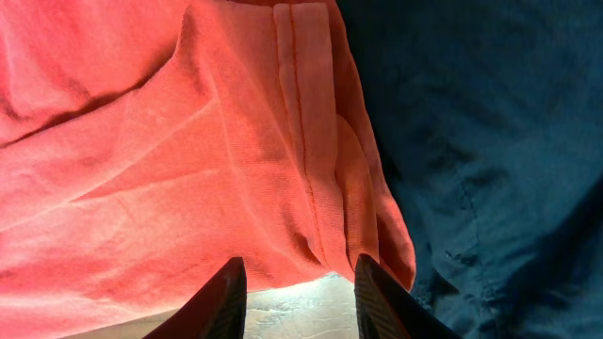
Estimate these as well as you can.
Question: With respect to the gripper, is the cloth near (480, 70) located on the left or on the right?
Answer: right

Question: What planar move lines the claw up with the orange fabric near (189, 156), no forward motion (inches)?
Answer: left by 2.0 inches, up by 0.7 inches

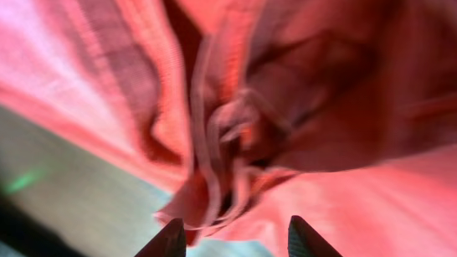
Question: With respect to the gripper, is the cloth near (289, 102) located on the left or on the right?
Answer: right

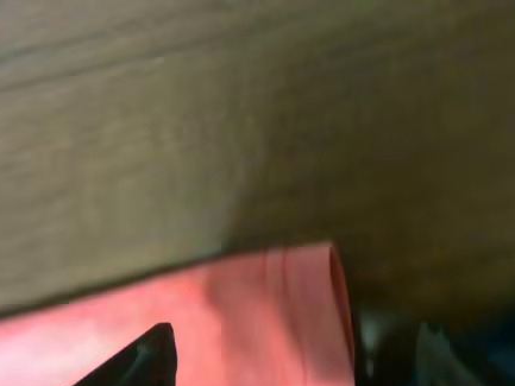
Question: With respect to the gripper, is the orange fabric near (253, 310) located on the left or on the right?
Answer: left

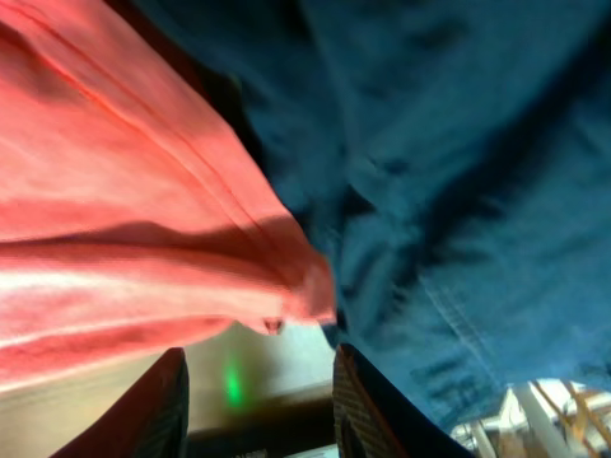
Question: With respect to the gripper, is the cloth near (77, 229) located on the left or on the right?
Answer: left

